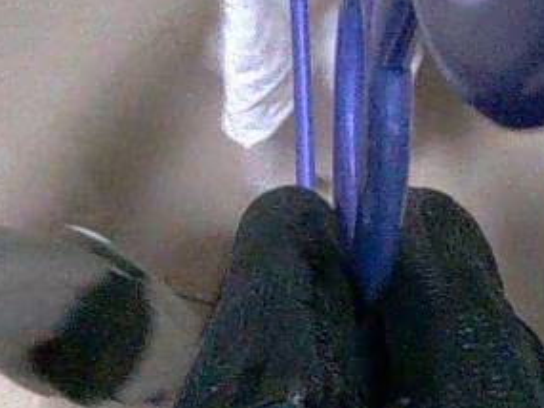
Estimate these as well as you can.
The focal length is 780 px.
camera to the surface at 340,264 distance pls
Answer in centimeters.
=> 7.5 cm
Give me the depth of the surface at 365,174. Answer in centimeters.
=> 7.5 cm
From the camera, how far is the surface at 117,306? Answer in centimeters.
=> 47.2 cm
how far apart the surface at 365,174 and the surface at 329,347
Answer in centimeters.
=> 1.9 cm
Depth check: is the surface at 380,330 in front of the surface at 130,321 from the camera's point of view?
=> yes
